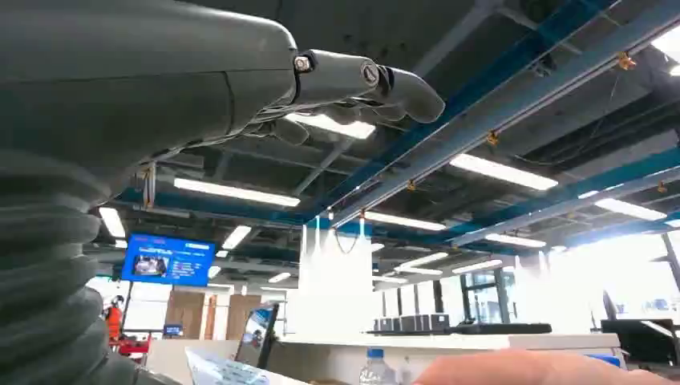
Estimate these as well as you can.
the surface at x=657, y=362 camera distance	209 cm
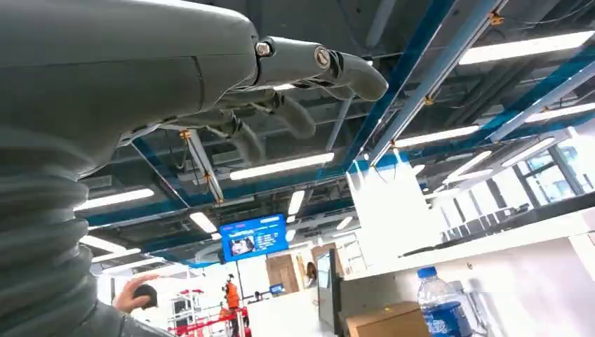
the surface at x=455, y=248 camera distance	39 cm
